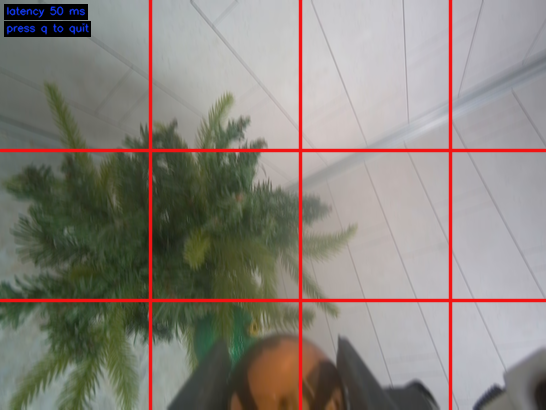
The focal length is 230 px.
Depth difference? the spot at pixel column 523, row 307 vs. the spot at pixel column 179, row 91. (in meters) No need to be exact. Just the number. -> 0.06
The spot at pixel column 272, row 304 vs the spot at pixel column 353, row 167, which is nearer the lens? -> spot at pixel column 272, row 304
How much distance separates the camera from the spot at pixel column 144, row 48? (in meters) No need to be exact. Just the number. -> 0.35
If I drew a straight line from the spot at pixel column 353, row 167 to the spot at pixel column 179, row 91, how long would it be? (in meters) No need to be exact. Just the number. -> 0.53
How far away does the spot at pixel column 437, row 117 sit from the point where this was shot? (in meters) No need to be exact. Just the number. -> 0.61
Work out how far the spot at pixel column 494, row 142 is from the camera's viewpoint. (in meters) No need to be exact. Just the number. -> 0.56
